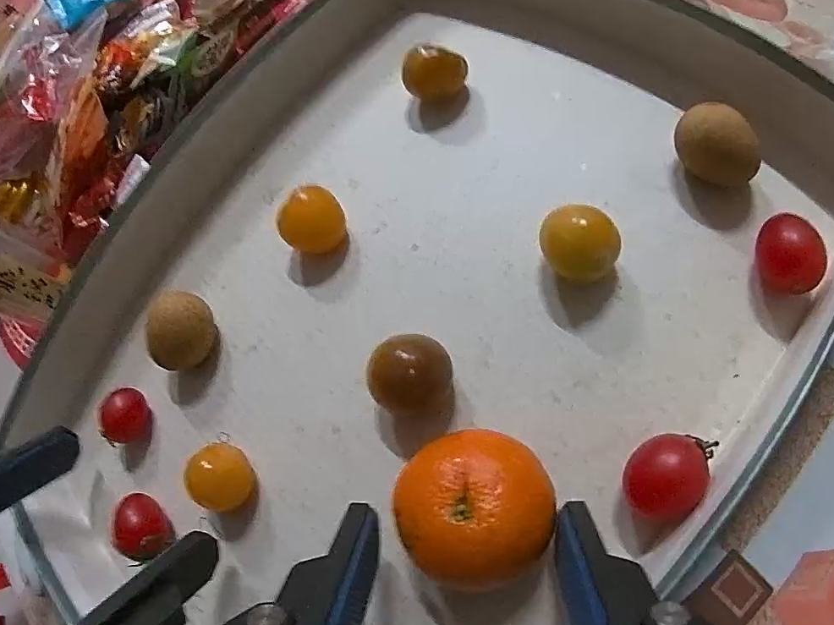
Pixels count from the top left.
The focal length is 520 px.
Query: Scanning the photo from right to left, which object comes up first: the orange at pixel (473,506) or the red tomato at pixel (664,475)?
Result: the red tomato
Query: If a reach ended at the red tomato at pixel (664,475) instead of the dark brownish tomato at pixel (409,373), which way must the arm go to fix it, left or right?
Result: left
